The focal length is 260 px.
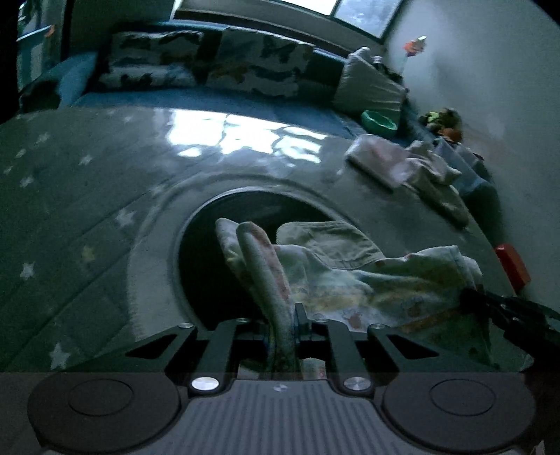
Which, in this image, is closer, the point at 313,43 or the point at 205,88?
the point at 205,88

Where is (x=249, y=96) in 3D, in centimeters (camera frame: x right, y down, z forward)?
(-19.5, -89.9, 136.7)

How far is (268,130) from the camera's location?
46.1 cm

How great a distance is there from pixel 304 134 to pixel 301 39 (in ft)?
6.004

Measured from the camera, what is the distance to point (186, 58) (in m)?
1.199

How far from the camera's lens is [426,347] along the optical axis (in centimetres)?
7.4

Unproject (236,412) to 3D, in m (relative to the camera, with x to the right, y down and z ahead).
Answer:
(-0.010, 0.037, 0.049)

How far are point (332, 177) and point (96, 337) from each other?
1.321 feet

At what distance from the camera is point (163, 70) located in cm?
111.1

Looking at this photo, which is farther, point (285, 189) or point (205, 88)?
point (205, 88)

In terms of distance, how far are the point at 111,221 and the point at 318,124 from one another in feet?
4.527

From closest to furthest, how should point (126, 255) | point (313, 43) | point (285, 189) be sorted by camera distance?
point (126, 255) → point (285, 189) → point (313, 43)

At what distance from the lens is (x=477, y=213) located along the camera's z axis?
142.2 centimetres

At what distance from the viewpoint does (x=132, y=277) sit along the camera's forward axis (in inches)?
8.39

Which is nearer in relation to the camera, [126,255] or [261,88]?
[126,255]

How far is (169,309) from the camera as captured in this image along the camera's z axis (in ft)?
0.681

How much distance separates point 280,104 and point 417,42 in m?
1.405

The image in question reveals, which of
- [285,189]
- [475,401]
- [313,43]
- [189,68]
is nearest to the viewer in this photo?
[475,401]

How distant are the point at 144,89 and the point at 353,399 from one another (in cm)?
155.9

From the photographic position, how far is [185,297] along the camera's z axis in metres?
0.222

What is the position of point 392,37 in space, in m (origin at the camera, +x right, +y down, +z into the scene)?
(1.174, -2.215, 1.905)

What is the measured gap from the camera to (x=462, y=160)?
1.282 metres

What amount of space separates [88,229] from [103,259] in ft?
0.150
